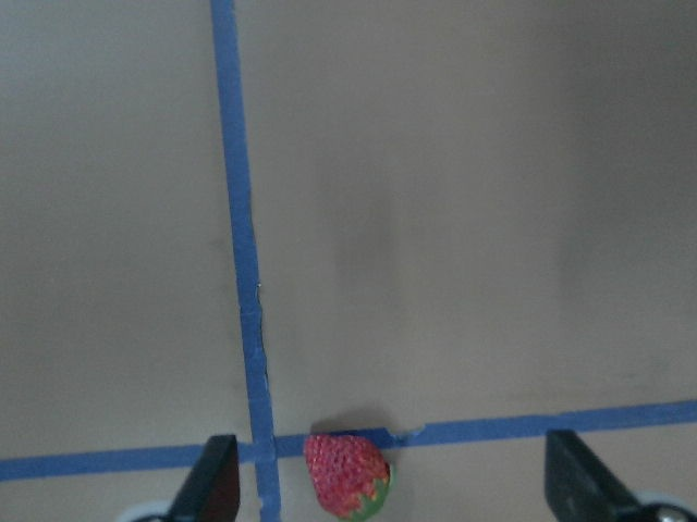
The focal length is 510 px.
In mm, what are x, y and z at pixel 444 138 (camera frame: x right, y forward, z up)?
(40, 212, 52)

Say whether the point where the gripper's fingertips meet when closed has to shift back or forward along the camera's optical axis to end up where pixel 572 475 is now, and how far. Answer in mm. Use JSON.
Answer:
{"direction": "back", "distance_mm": 33}

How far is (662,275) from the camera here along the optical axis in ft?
0.700

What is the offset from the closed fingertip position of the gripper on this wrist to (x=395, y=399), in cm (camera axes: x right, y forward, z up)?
(0.8, 5.9, -0.2)

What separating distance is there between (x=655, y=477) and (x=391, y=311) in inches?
5.36

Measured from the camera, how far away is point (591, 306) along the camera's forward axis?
21.5 cm

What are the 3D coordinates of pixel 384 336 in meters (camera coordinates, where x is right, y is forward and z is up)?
(0.015, 0.218, -0.032)

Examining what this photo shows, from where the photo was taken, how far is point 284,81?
21.2 cm

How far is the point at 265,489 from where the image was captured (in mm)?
223

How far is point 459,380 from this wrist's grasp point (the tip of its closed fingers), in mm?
68

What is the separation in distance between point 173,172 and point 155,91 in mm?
35

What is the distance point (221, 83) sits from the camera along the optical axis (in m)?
0.212

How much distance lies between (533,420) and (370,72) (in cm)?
16.4

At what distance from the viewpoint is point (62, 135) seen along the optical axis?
0.705 ft

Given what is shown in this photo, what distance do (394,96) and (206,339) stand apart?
13.1 cm

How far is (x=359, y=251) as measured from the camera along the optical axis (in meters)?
0.215

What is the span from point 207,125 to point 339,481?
0.507ft

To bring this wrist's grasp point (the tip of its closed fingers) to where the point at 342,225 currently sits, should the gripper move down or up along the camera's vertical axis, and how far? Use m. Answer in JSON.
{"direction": "up", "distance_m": 0.074}

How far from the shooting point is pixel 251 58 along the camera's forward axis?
0.211 meters

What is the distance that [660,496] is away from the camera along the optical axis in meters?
0.219

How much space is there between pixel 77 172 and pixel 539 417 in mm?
225

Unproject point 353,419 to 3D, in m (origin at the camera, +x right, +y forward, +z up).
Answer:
(0.002, 0.220, -0.068)
